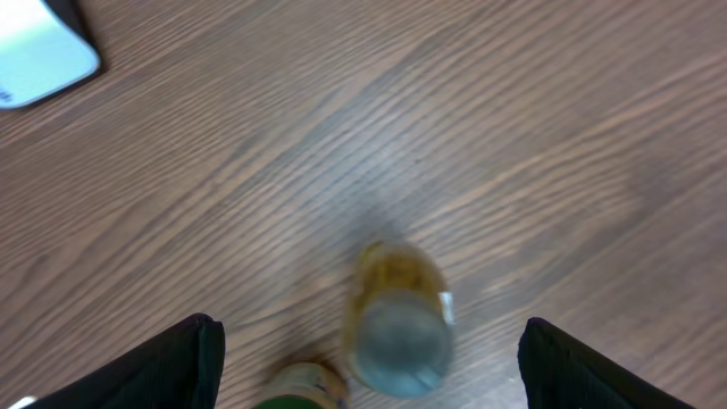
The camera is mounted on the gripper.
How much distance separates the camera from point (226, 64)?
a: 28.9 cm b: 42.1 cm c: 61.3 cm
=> a
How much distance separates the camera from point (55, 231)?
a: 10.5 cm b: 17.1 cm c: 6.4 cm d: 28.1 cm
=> d
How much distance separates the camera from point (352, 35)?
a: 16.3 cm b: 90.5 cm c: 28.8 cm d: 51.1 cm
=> c
